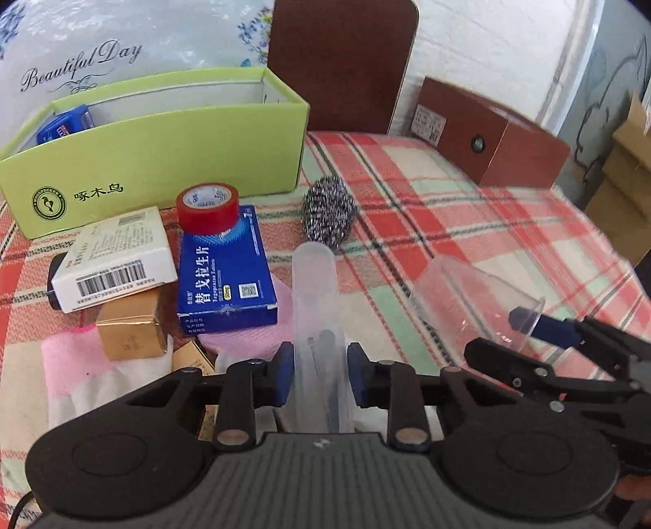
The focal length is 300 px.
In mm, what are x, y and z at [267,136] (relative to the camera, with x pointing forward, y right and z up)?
(220, -43, 111)

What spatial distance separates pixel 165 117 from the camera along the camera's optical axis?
0.567ft

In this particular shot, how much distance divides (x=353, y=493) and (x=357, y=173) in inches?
12.76

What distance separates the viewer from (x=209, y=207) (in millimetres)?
190

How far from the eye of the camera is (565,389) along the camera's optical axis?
96mm

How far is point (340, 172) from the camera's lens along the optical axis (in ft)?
1.051

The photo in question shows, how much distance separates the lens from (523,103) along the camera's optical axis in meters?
0.513

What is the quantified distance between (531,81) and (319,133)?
1.839ft

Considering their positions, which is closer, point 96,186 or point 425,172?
point 96,186

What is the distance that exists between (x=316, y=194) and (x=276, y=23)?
9.71 inches

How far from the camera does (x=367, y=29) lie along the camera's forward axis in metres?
0.305

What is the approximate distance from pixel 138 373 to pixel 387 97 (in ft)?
1.514

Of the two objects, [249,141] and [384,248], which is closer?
[249,141]

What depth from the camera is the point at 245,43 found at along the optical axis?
0.274 meters

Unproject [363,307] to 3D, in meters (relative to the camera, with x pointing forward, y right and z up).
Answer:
(0.212, 0.030, -0.022)

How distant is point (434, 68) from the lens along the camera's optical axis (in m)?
0.402

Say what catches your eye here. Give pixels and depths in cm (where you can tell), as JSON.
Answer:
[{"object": "gold box", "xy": [130, 328], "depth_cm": 11.4}, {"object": "plaid tablecloth", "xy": [468, 228], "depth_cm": 30.5}, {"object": "frosted plastic case", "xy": [315, 309], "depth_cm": 14.8}, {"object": "open green box", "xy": [162, 147], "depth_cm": 19.0}, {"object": "blue medicine box", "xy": [226, 277], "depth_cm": 17.1}, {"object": "clear cup", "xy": [468, 293]}]

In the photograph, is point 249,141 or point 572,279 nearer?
point 249,141
